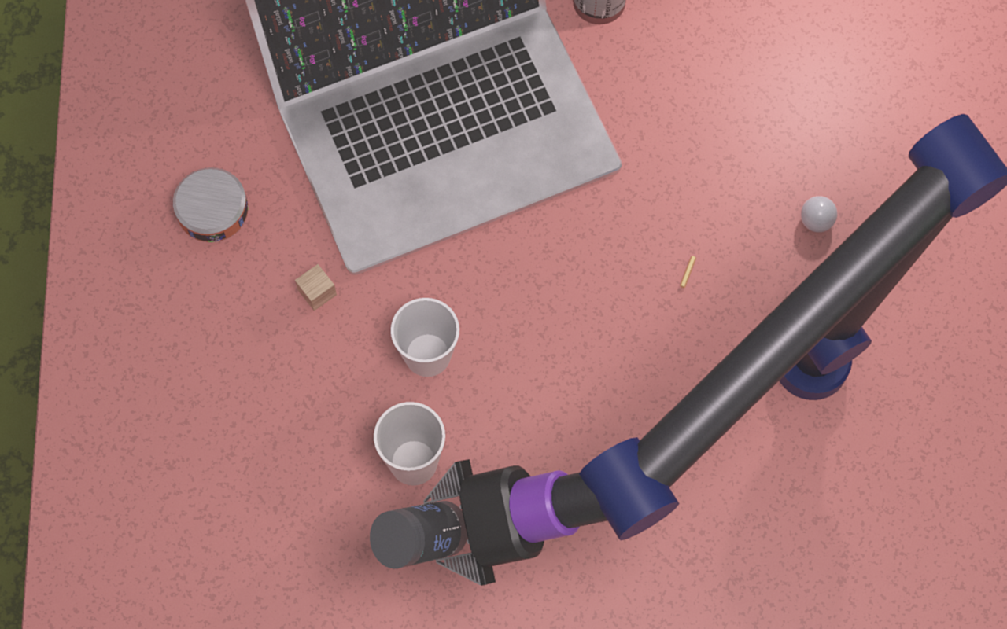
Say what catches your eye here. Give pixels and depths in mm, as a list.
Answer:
- cube [315,287]: 2055 mm

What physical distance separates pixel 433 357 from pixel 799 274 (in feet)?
1.452

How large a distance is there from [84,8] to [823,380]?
101.4 cm

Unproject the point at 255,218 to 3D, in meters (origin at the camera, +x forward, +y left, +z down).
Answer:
(2.120, 0.295, -0.114)

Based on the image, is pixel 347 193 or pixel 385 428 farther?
pixel 347 193

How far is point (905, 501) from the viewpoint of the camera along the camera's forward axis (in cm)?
200.4

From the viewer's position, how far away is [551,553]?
1.981 m

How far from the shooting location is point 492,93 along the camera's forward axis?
2165 mm

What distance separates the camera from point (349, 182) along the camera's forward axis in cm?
212.5

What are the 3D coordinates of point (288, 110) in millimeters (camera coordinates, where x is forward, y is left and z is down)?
(2157, 260, -247)

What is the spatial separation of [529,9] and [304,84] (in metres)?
0.295

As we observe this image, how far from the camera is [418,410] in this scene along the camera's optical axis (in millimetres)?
1942

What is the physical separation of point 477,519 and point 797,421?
1.636 ft

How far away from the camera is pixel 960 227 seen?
2.121 meters

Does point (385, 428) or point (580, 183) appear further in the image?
point (580, 183)

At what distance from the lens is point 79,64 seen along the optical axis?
219.1cm

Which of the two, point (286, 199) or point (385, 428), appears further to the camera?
point (286, 199)

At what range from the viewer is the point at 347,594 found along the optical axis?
1965mm
